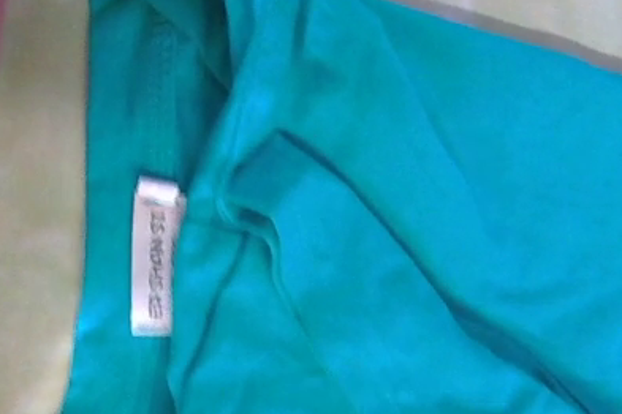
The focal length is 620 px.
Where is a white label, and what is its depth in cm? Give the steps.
Pixel: (160, 203)
Endpoints: (145, 335), (162, 181)
Apparent span = √((162 - 145)² + (335 - 181)²) = 155 px
Actual span ≈ 4.3 cm
Depth = focal length × actual span / apparent span = 620 × 4.3 / 155 = 17.2 cm
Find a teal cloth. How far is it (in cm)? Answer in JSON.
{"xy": [481, 258], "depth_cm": 20.0}
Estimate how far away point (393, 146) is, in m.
0.18
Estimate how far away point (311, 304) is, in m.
0.18
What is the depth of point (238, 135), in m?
0.16
